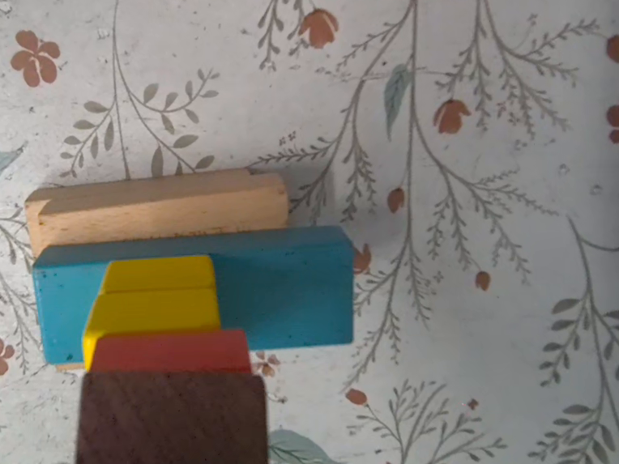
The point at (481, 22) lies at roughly 19 centimetres from the camera.
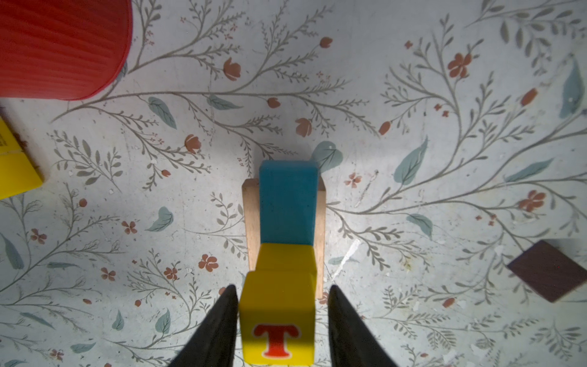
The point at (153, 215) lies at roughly 16 centimetres from the camera.
